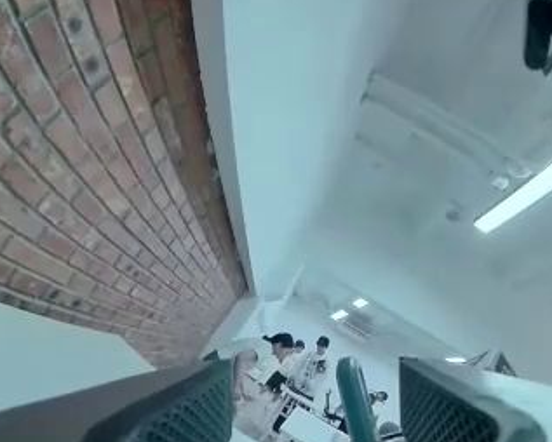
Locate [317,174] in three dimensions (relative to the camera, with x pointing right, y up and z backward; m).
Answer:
(0.313, 0.354, -1.972)

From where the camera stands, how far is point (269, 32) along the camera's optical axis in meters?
0.590

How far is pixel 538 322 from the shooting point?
8.102 feet

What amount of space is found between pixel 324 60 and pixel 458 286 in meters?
3.116

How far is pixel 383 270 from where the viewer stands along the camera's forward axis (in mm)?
2858

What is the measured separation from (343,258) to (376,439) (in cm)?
293.3

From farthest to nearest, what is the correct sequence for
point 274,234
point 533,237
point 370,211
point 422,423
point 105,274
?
point 370,211 > point 533,237 > point 274,234 > point 105,274 > point 422,423

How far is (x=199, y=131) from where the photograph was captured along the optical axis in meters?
0.807

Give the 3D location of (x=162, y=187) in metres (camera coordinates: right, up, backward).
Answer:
(-0.354, 0.108, -0.807)

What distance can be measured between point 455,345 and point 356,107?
2812 mm

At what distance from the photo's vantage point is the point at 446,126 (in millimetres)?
1527

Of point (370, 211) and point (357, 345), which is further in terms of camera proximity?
point (357, 345)

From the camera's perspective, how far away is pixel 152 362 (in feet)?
4.647

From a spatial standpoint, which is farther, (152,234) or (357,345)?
(357,345)

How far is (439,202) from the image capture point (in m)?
2.368

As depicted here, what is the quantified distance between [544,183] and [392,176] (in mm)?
1416

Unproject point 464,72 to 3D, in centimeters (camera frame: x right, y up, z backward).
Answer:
(129.6, 109.5, -147.0)

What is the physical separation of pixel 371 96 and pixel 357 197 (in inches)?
61.07

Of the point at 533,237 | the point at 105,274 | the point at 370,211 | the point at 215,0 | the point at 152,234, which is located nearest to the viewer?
the point at 215,0

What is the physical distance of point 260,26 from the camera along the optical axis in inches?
21.82

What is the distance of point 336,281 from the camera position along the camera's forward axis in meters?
2.887

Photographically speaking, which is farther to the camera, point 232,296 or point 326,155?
point 232,296

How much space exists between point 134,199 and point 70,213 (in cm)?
19.5
